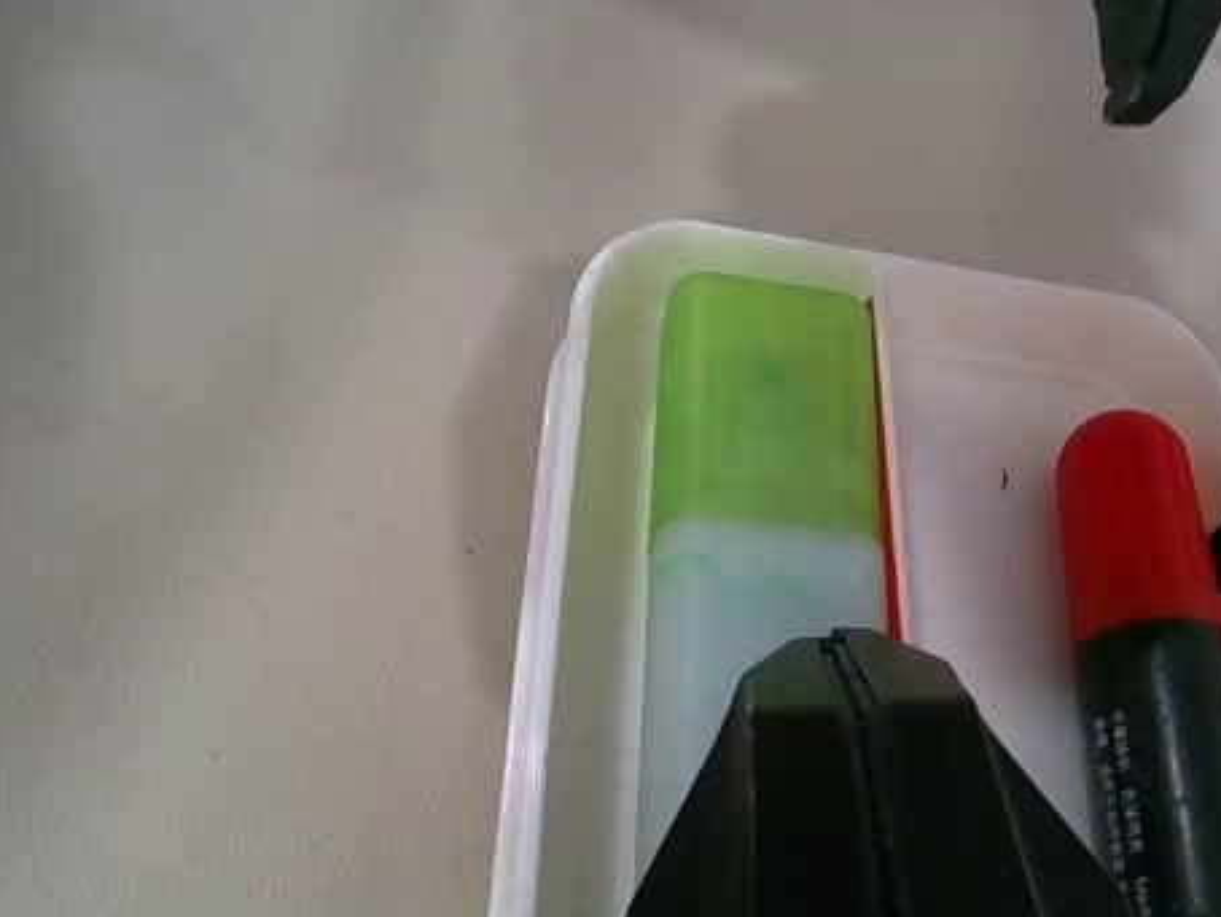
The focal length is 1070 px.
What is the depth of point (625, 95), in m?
0.165
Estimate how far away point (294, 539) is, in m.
0.123
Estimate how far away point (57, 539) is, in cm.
11.7
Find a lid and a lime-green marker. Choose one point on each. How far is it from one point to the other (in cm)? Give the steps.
Lid: at (767, 407), depth: about 12.1 cm
Lime-green marker: at (767, 555), depth: about 11.2 cm
Difference across the image: about 1.7 cm
Depth difference = 12.1 - 11.2 = 0.9 cm
Straight-line distance = sqrt(difference across the image^2 + depth difference^2) = sqrt(1.7^2 + 0.9^2) = 1.9 cm
